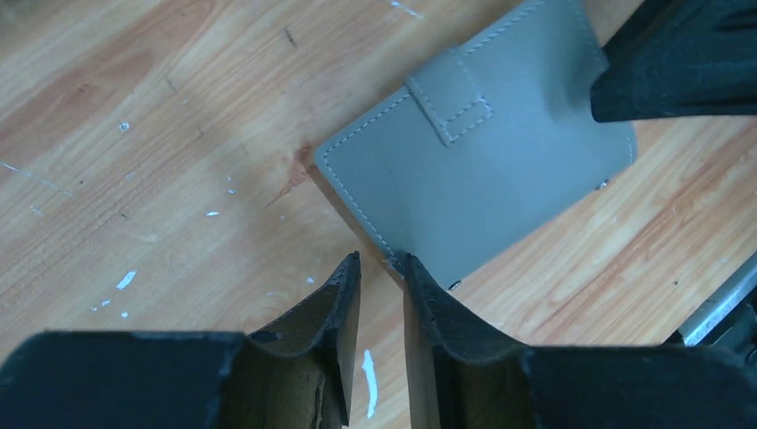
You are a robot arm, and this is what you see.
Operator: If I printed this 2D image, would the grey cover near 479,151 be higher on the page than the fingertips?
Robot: yes
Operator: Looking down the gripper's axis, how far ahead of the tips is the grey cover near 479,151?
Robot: 27 mm
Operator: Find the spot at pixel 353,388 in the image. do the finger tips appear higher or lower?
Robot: higher
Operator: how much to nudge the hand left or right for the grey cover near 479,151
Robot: 36 mm right
